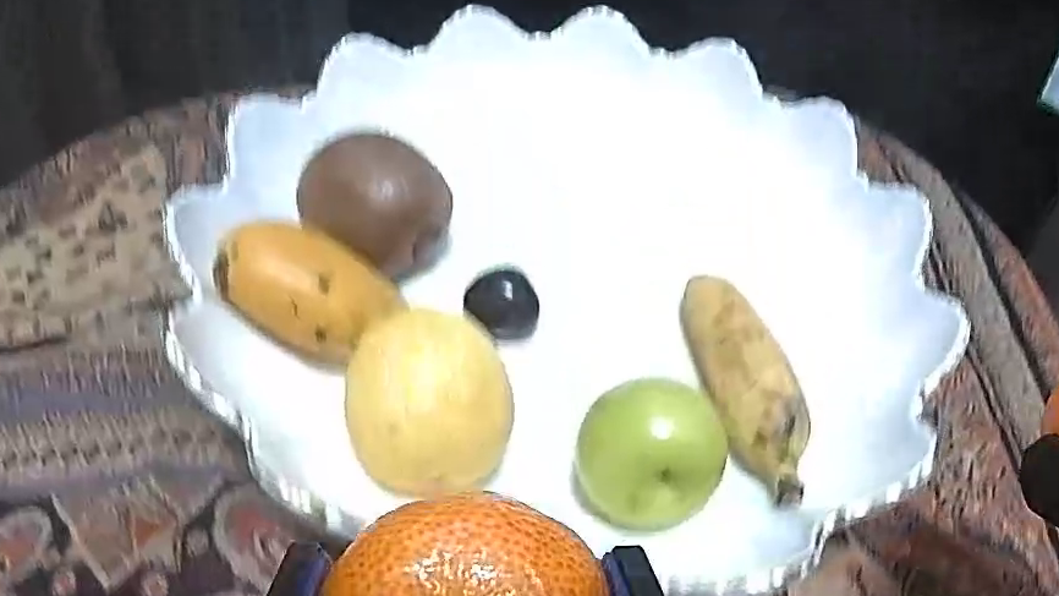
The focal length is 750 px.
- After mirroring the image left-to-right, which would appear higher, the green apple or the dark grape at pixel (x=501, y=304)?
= the dark grape
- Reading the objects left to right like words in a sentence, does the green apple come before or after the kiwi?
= after
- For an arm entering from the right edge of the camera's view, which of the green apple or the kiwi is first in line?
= the green apple
